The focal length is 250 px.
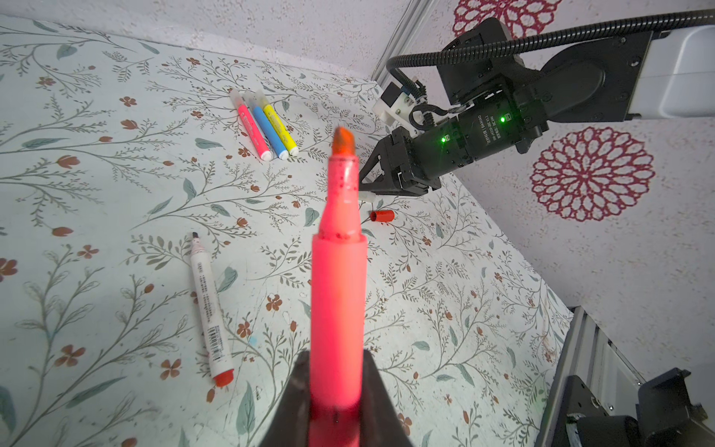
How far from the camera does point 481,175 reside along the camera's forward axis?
626 mm

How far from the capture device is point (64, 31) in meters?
0.323

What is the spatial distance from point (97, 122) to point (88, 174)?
73 millimetres

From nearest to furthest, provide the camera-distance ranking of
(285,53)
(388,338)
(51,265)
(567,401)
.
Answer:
(51,265)
(388,338)
(567,401)
(285,53)

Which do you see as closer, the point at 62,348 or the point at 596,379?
the point at 62,348

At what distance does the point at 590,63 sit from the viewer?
0.645 ft

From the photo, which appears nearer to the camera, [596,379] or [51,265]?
[51,265]

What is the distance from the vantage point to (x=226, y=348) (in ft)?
0.667

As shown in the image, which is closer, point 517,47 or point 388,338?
point 517,47

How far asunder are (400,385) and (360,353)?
0.245 meters

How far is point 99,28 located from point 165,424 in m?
0.509

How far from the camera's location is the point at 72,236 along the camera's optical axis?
0.209 metres

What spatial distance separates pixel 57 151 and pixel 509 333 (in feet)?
1.975

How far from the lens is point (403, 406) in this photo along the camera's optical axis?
10.04 inches

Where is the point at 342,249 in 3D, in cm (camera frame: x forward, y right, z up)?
(6.2, 0.1, -0.7)

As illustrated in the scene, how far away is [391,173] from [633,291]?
0.544m

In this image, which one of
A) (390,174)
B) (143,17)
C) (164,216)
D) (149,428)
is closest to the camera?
(149,428)

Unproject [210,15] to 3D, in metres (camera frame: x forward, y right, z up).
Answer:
(0.445, -0.222, 0.342)

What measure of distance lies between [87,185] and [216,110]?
18.8 cm

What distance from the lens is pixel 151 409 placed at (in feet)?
0.576

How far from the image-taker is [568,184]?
50.9cm

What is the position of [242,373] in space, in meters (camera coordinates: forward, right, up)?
(0.211, -0.079, -0.120)

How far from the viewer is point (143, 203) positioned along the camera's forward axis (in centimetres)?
25.0
